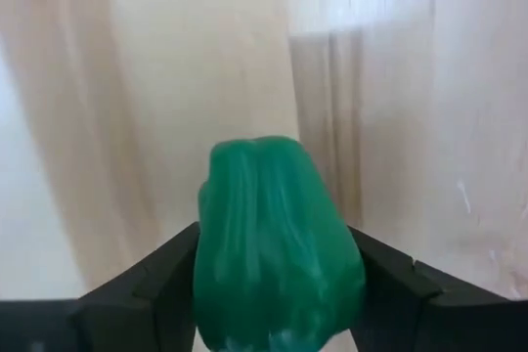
What is the distance between the camera and the green toy vegetable @ (275, 243)? Tell me briefly.
The camera is separated from the green toy vegetable @ (275, 243) by 7.2 centimetres.
